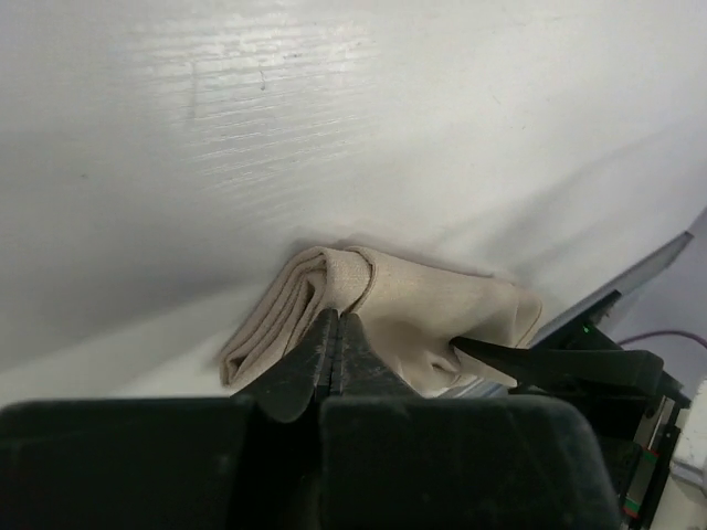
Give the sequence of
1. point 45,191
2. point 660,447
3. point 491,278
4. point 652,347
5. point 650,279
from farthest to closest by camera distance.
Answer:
point 652,347
point 650,279
point 491,278
point 660,447
point 45,191

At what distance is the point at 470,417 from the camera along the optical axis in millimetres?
33

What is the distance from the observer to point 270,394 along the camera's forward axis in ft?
0.255

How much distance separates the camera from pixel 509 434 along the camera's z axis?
0.033 meters

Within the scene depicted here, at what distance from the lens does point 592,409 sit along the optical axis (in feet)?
0.780

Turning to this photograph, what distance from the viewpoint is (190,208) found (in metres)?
0.114

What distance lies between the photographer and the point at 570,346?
53.6 centimetres

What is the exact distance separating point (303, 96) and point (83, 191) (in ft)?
0.189

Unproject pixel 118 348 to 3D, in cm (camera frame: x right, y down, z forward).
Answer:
(-7.2, 2.3, 13.1)

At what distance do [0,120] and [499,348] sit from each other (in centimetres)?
25.5

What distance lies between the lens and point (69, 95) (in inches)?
3.25

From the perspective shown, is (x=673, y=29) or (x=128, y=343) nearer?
(x=128, y=343)

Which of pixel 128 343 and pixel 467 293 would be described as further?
pixel 467 293

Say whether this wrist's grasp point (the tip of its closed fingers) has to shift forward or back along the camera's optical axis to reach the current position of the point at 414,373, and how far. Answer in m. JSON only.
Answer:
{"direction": "forward", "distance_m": 0.120}

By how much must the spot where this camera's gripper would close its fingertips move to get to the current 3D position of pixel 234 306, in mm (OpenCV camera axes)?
(-36, -4, 0)

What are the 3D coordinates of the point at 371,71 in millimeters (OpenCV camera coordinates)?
(4, -56, 121)

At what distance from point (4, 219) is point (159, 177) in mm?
32

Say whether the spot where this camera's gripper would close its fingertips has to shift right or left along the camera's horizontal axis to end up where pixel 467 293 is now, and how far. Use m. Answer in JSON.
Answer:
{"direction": "right", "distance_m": 0.066}

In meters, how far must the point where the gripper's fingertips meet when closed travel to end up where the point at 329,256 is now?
0.022

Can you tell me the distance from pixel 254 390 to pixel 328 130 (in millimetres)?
78

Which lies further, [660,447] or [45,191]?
[660,447]

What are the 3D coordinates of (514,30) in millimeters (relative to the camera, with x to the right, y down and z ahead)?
(53, -82, 145)

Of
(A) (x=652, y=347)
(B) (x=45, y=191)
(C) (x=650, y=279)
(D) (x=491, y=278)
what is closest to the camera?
(B) (x=45, y=191)

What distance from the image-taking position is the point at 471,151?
0.573ft

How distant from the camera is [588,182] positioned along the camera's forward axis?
0.906ft

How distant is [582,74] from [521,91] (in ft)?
0.140

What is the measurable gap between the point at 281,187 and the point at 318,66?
0.115 feet
